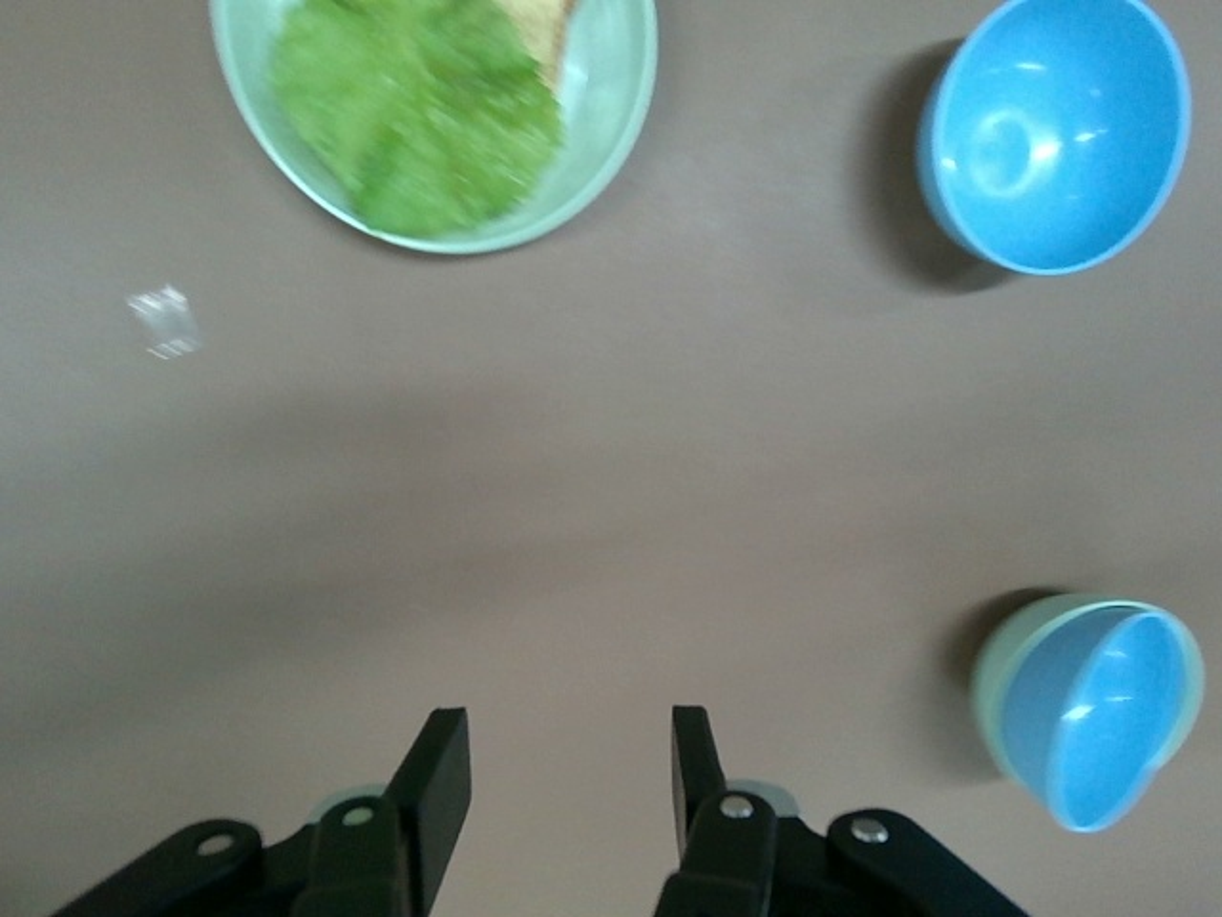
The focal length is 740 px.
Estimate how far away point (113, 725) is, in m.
0.42
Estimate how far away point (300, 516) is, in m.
0.41
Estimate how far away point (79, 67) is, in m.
0.35
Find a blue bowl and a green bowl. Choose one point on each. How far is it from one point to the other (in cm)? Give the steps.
Blue bowl: pixel (1100, 744), depth ≈ 46.6 cm
Green bowl: pixel (608, 77), depth ≈ 37.0 cm
Difference across the image ≈ 48.5 cm
Depth difference = 46.6 − 37.0 = 9.6 cm
Straight-line distance = √(difference across the image² + depth difference²) = √(48.5² + 9.6²) = 49.4 cm
